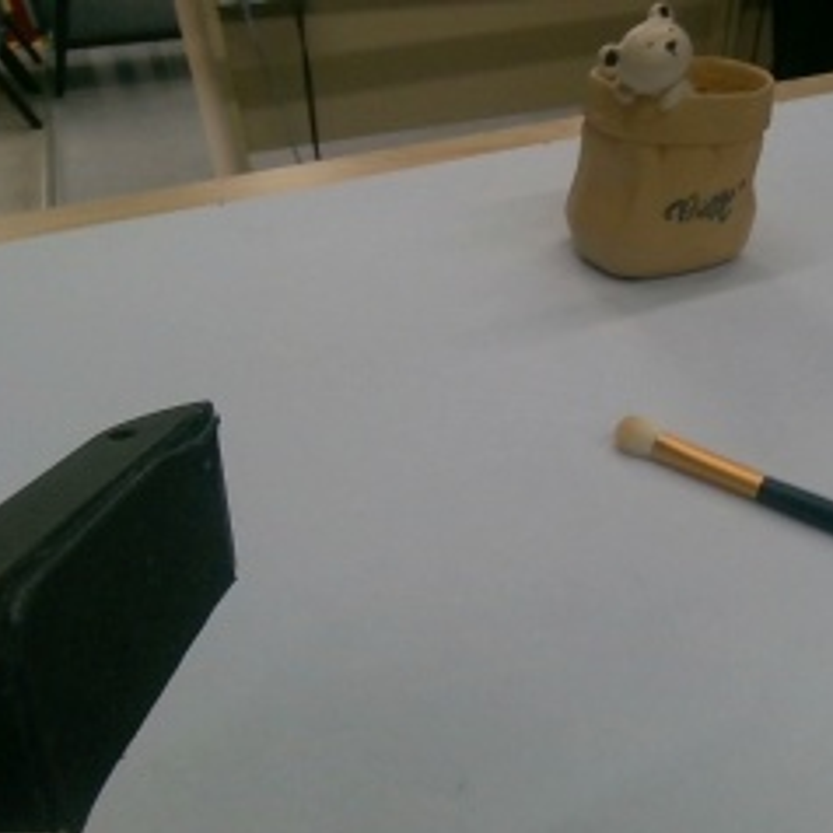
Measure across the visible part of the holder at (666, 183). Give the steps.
Physical size ≈ 7.4 cm
Opposite edges: (583, 129), (759, 159)
Size in pixels = √((759 - 583)² + (159 - 129)²) = 179 px
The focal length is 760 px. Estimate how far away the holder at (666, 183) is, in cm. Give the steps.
Distance = focal length × physical size / size in pixels = 760 × 7.4 / 179 = 31.4 cm
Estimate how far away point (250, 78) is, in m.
1.449
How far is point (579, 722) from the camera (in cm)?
16.9
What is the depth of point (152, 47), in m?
3.793
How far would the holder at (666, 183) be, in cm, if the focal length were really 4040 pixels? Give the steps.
Distance = focal length × physical size / size in pixels = 4040 × 7.4 / 179 = 167.0 cm
